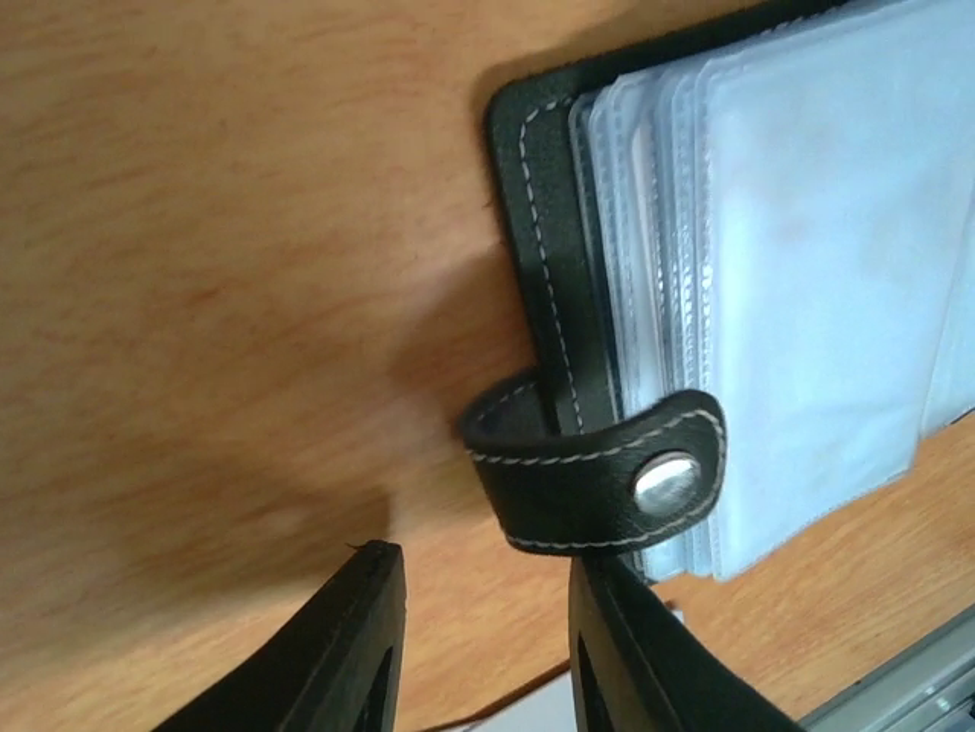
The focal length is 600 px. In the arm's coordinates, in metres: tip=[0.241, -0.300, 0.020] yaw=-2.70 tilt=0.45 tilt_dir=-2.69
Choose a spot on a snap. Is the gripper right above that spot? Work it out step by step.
Snap: pixel (668, 485)
Where the gripper would land: (460, 531)
Gap right in the picture ~ 0.016 m
Gap up in the picture ~ 0.025 m
Picture right, in the arm's axes = (cos(yaw), sin(yaw)) = (cos(-2.70), sin(-2.70)) = (-0.904, -0.427)
Picture up, in the arm's axes = (-sin(yaw), cos(yaw)) = (0.427, -0.904)
Move = gap right * picture right + gap up * picture up = 0.016 * (-0.904, -0.427) + 0.025 * (0.427, -0.904) = (-0.004, -0.029) m
Goal = tip + move = (0.241, -0.300) + (-0.004, -0.029) = (0.237, -0.329) m
Length of the move = sqrt((-0.004)**2 + (-0.029)**2) = 0.029 m
Lined up (within 0.02 m)? 0.029 >= 0.02, so no
